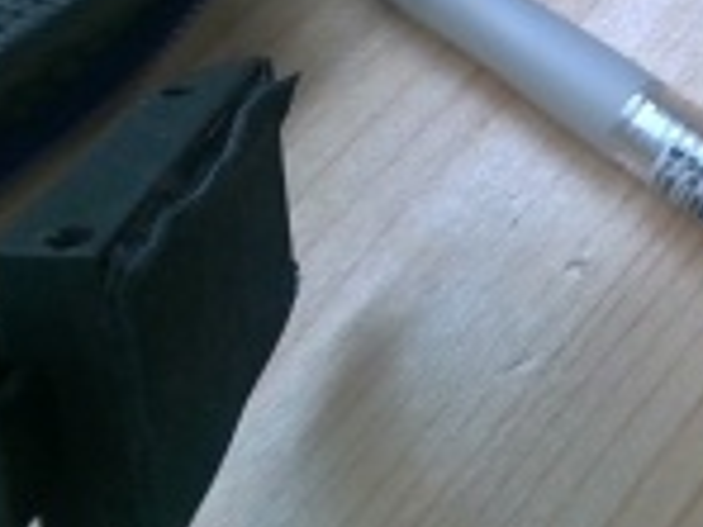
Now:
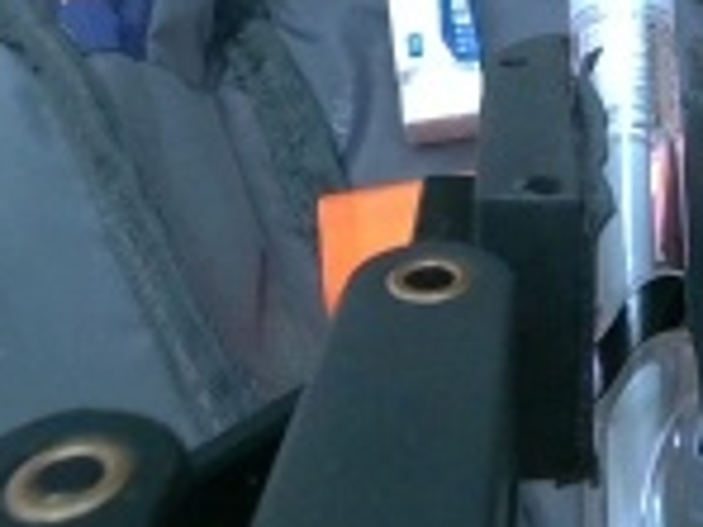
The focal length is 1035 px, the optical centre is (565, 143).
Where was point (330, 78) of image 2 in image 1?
out of view
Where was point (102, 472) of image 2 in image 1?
on the gripper
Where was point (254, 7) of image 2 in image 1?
out of view
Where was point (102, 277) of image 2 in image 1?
out of view
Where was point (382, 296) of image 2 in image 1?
on the gripper
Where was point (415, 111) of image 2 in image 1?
out of view
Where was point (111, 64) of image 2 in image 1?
out of view
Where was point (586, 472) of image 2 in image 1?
on the gripper
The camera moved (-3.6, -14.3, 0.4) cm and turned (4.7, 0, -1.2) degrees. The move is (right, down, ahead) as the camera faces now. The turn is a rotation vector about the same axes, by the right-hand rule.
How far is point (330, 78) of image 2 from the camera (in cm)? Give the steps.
In image 1: out of view, so can't triangulate
Depth by eye ≈ 21.8 cm
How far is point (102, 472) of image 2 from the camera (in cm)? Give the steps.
In image 1: it moves with the camera, so can't triangulate
Depth by eye ≈ 6.1 cm
